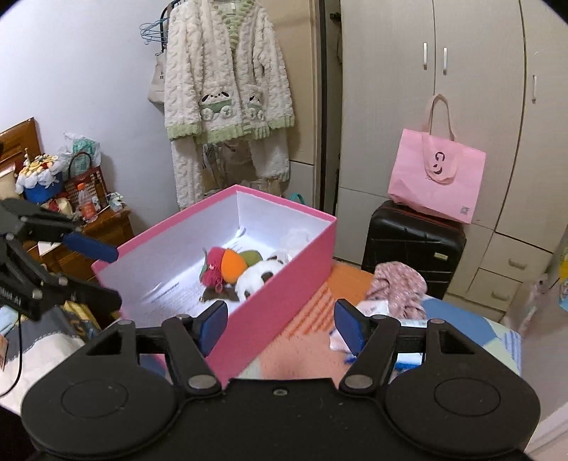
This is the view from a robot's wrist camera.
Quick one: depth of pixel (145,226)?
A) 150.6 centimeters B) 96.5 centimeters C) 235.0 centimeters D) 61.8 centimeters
A) 150.6 centimeters
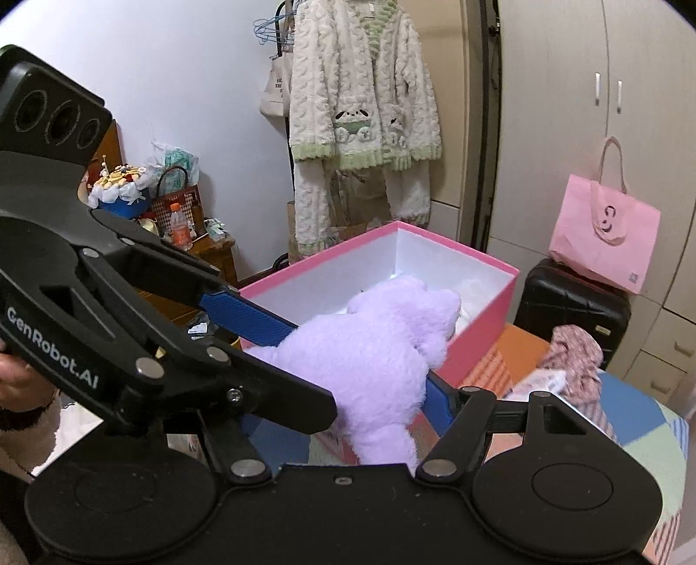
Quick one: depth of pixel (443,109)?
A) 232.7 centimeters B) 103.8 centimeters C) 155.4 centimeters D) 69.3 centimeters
B) 103.8 centimeters
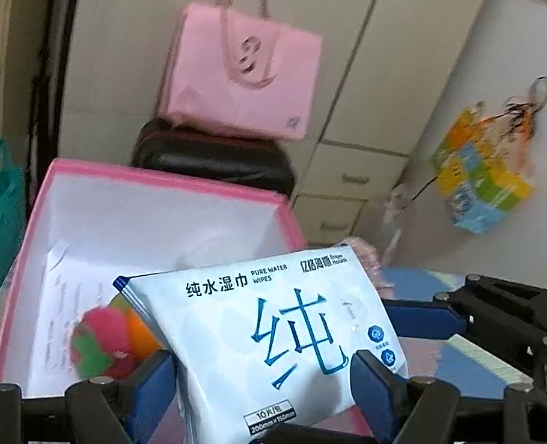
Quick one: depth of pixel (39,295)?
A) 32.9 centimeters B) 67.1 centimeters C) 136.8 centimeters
A) 32.9 centimeters
